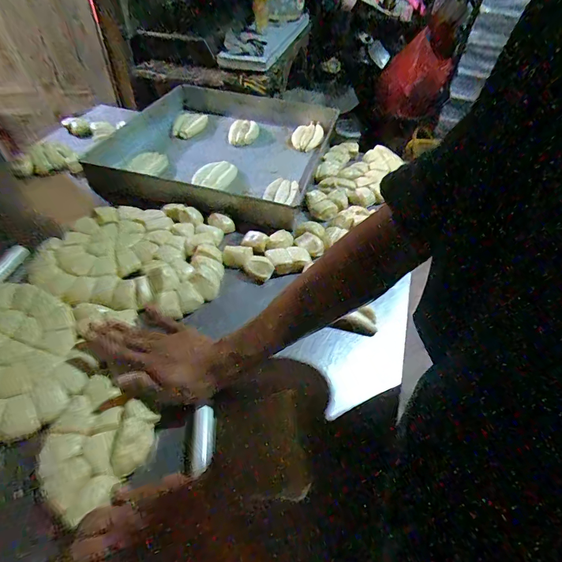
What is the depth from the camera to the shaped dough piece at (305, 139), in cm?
93.8
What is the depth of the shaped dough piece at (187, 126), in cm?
93.9
